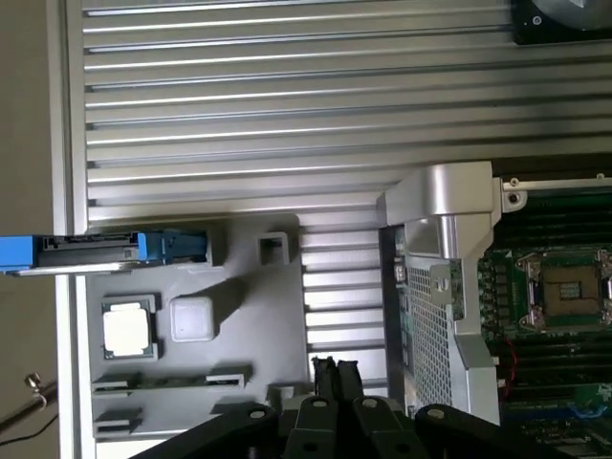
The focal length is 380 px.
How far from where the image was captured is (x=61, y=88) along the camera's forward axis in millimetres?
388

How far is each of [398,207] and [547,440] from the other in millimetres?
236

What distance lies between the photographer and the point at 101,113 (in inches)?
15.26

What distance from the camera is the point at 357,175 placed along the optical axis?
1.252 ft

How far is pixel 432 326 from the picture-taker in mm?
266

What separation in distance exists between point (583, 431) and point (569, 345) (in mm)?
74

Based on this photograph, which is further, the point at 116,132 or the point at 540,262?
the point at 116,132

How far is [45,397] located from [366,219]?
1.781 ft

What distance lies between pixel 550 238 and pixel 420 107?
18.2cm

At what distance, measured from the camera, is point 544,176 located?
214 mm

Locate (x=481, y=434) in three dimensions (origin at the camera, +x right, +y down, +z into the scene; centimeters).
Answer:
(4.2, 4.8, 9.0)

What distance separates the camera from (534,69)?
38.8cm

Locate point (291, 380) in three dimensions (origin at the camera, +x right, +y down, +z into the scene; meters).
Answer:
(-0.014, 0.144, 0.369)

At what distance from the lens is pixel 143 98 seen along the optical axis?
1.272 feet

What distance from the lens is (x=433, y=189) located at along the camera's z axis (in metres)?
0.217

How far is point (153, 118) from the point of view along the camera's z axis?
1.269ft

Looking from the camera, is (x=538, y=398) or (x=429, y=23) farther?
(x=429, y=23)

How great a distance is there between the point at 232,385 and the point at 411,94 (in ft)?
1.108

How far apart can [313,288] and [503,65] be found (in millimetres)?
305

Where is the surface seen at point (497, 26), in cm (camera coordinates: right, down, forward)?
(20.2, -21.8, 39.1)
